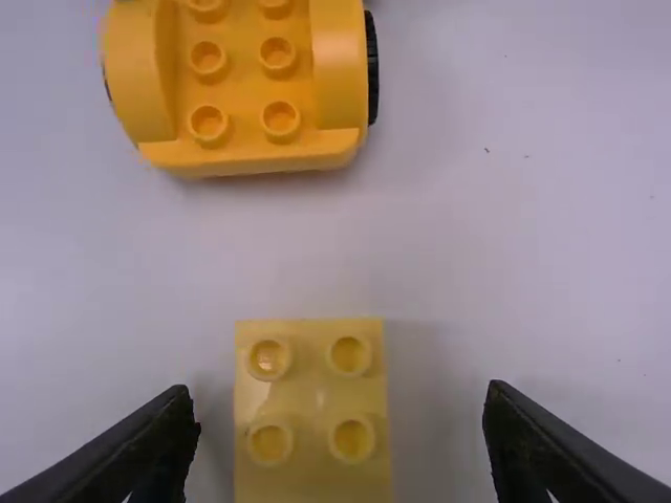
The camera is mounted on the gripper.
Question: If I wanted my jaws lined up with the pale yellow two-by-two-stud block @ 311,414, how far would I slide sideways?
Answer: 0.6 centimetres to the left, more or less.

